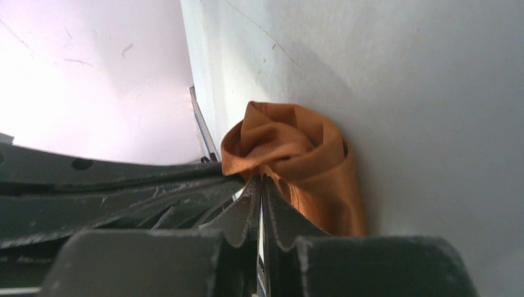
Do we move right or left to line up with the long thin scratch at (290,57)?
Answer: right
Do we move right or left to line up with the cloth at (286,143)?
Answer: right
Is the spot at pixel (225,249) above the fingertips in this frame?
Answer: no
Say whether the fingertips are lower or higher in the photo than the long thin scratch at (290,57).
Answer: lower
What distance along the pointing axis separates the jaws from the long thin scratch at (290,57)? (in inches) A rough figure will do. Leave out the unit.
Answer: 2
